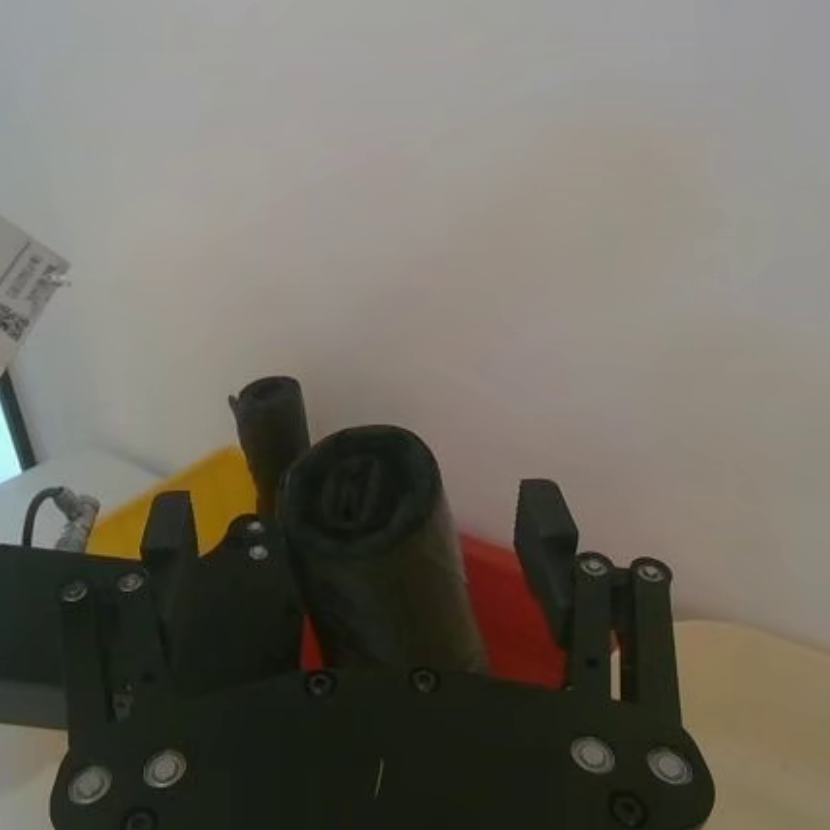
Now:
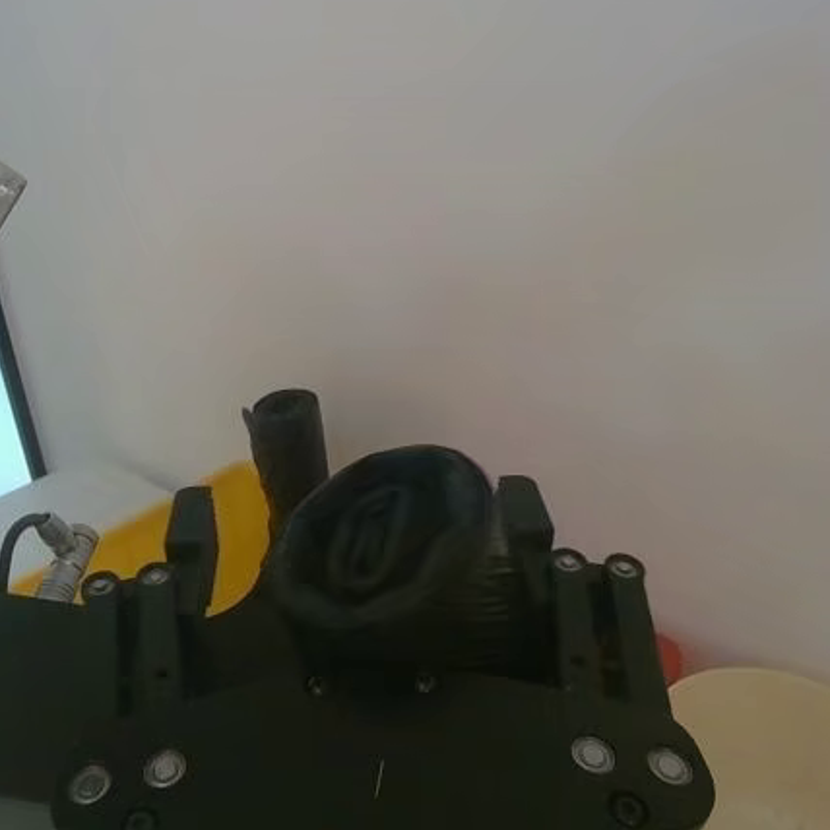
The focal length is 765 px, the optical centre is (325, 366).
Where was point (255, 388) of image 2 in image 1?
[237, 379]
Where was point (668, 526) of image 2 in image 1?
[625, 494]
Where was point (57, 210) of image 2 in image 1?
[40, 206]
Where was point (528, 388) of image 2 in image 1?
[495, 370]
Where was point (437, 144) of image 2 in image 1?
[405, 142]
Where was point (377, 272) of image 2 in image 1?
[352, 263]
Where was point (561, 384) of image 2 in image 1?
[525, 366]
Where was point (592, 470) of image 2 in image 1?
[555, 444]
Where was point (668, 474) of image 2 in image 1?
[623, 446]
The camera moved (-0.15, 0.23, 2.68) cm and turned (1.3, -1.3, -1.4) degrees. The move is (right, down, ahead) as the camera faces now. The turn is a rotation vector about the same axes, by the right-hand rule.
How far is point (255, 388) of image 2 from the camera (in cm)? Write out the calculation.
Same point in image 1: (237, 379)
Lens distortion: small
With the camera's turn undone = (237, 379) rotated by (-1.3, 1.3, 1.4) degrees = (254, 394)
Disparity in y = 394 − 388 = 6 px, too small to triangulate
Depth by eye ≈ 59.2 cm
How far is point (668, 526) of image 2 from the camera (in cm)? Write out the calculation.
Same point in image 1: (625, 494)
Lens distortion: small
With the camera's turn undone = (625, 494) rotated by (-1.3, 1.3, 1.4) degrees = (643, 521)
Disparity in x = 643 − 668 = -25 px
Pixels from centre = 643 − 325 = 318 px
Depth = (focal length × move right − pixels from centre × move ahead) ÷ disparity = (765 × (-0.15) − 318 × 2.68) ÷ (-25) = (-114.75 − 852.24) ÷ (-25) = -966.99 ÷ (-25) = 38.7 cm
